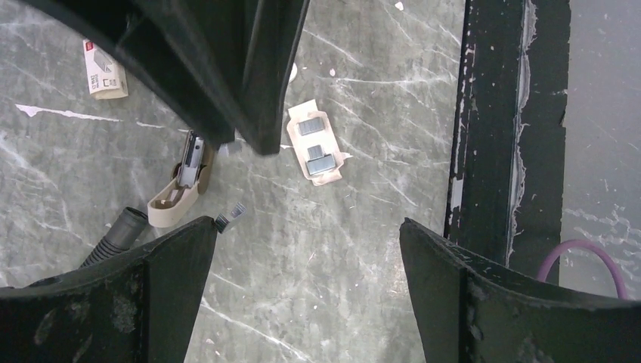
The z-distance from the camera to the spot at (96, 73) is 30.0 centimeters.
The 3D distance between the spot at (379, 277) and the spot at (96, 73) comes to 32.9 centimeters.
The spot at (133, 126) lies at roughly 31.8 centimeters from the camera.
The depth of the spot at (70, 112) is 31.5 centimeters.
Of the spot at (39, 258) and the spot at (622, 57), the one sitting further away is the spot at (622, 57).
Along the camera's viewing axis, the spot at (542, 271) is 32.4 centimeters out.
